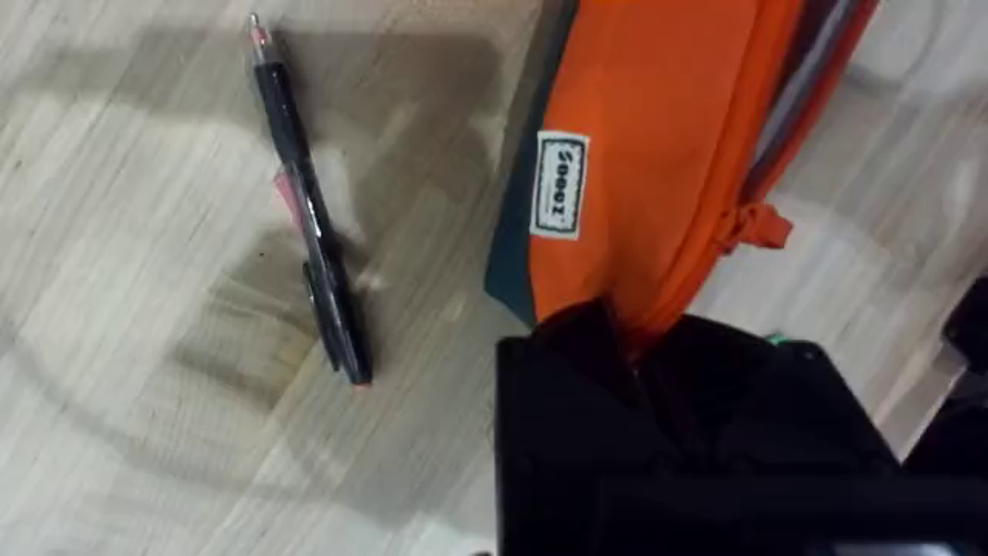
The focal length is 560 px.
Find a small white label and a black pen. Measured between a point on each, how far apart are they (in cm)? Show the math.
Small white label: at (561, 164), depth: about 18.9 cm
Black pen: at (324, 271), depth: about 22.1 cm
Offset in the image plane: about 9.5 cm
Depth offset = 22.1 - 18.9 = 3.2 cm
Distance = sqrt(offset in the image plane^2 + depth offset^2) = sqrt(9.5^2 + 3.2^2) = 10.0 cm
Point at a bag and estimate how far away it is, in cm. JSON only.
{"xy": [687, 85], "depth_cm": 16.6}
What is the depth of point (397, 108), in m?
0.23
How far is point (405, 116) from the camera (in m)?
0.23
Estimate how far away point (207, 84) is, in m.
0.20
